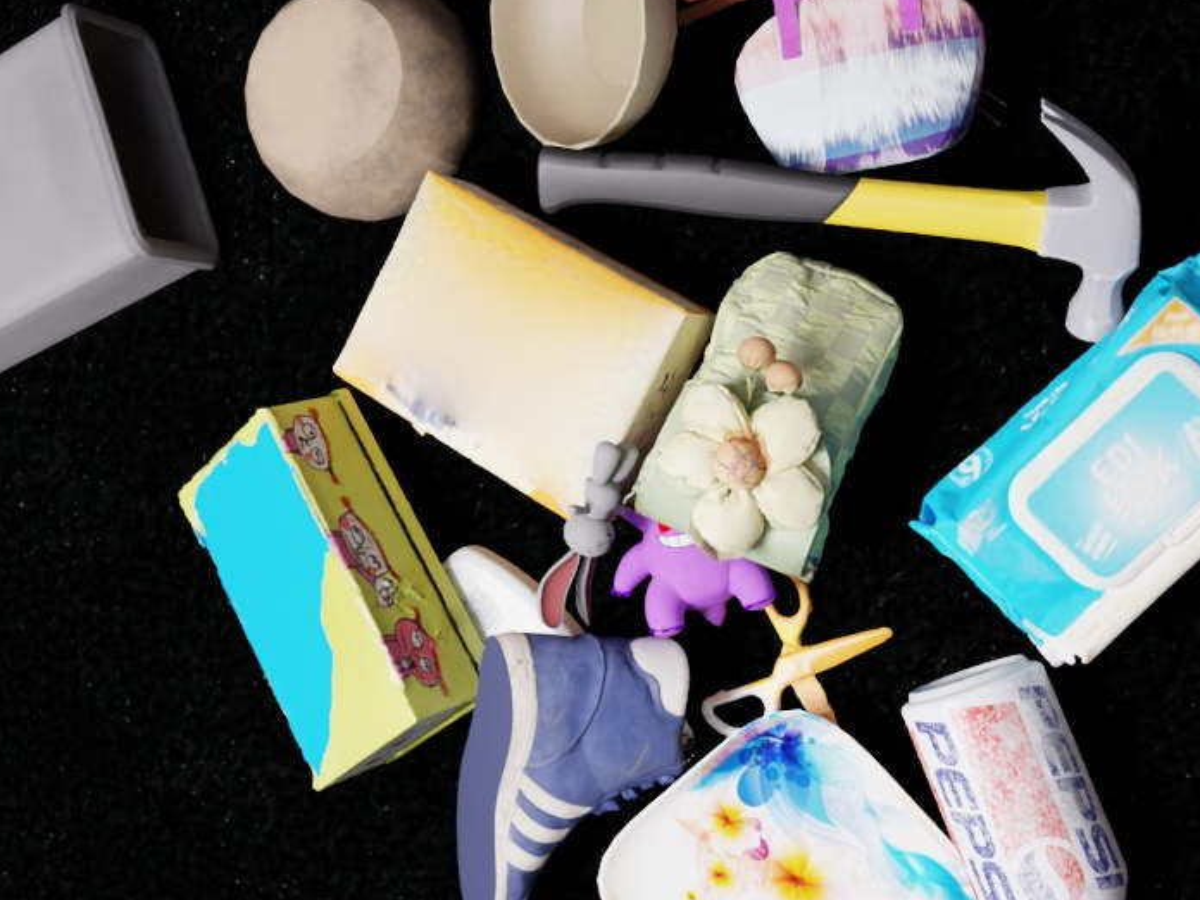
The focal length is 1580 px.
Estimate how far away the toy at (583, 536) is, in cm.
90.6
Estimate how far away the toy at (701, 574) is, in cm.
92.5
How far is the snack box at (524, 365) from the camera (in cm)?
96.7
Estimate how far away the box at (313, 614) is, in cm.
99.9
